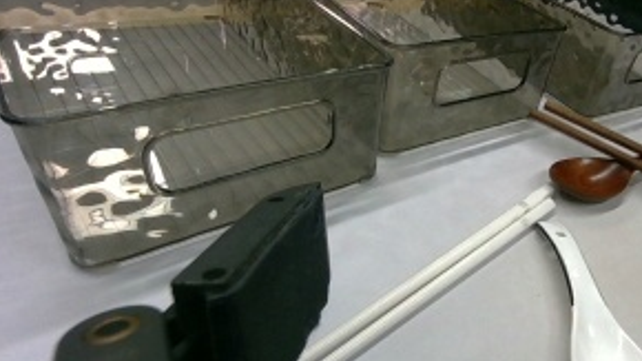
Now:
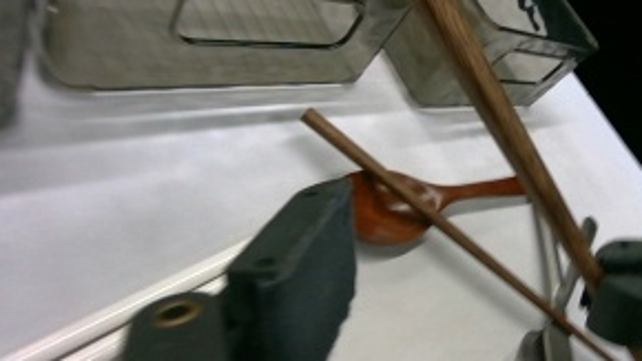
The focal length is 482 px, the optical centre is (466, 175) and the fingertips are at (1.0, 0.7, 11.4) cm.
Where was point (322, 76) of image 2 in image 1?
[514, 115]
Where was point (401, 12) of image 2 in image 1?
[552, 52]
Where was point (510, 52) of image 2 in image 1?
[640, 52]
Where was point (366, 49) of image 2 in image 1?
[536, 88]
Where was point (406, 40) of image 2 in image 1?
[561, 76]
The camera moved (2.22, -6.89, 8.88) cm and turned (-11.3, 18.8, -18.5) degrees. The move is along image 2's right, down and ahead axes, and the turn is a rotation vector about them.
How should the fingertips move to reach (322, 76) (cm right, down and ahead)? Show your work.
In image 1: (514, 115)
Lens distortion: small
Without the rotation = (514, 115) rotated by (11.3, -18.8, 18.5) degrees = (389, 7)
Parallax in y = 7 − 76 = -69 px
Pixels from centre = 7 − 175 = -168 px
Depth = (focal length × move down − pixels from centre × move ahead) ÷ parallax = (482 × (-6.89) − (-168) × 8.88) ÷ (-69) = (-3320.98 − (-1491.84)) ÷ (-69) = -1829.14 ÷ (-69) = 26.5 cm
Right of the camera = (x − centre x) × depth ÷ focal length = (322 − 466) × 26.5 ÷ 482 = -7.9 cm
Down from the camera = (y − centre y) × depth ÷ focal length = (76 − 175) × 26.5 ÷ 482 = -5.4 cm
Offset = (right, down, depth) − fingertips = (-7.9, -5.4, 26.5) − (1.0, 0.7, 11.4) = (-8.9, -6.1, 15.1) cm
Between the fingers? no
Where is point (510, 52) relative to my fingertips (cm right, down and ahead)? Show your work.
In image 1: (640, 52)
Lens distortion: small
Without the rotation = (640, 52) rotated by (11.3, -18.8, 18.5) degrees = (526, -4)
Parallax in y = -4 − 52 = -56 px
Pixels from centre = -4 − 175 = -179 px
Depth = (focal length × move down − pixels from centre × move ahead) ÷ parallax = (482 × (-6.89) − (-179) × 8.88) ÷ (-56) = (-3320.98 − (-1589.52)) ÷ (-56) = -1731.46 ÷ (-56) = 30.9 cm
Right of the camera = (x − centre x) × depth ÷ focal length = (510 − 466) × 30.9 ÷ 482 = 2.8 cm
Down from the camera = (y − centre y) × depth ÷ focal length = (52 − 175) × 30.9 ÷ 482 = -7.9 cm
Offset = (right, down, depth) − fingertips = (2.8, -7.9, 30.9) − (1.0, 0.7, 11.4) = (1.8, -8.6, 19.5) cm
Between the fingers? no
